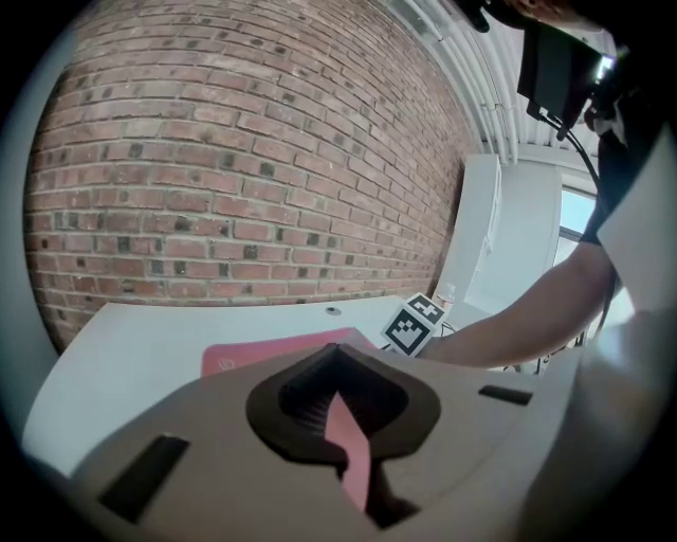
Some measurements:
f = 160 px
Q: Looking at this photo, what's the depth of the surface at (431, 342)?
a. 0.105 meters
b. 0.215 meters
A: b. 0.215 meters
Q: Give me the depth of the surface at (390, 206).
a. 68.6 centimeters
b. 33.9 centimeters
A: a. 68.6 centimeters
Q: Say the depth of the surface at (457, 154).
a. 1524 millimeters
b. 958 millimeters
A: b. 958 millimeters
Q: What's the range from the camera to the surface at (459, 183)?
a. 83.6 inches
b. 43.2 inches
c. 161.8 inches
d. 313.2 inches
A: b. 43.2 inches
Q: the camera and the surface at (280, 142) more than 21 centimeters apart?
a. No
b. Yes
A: b. Yes
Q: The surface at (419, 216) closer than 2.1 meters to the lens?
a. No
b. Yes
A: b. Yes
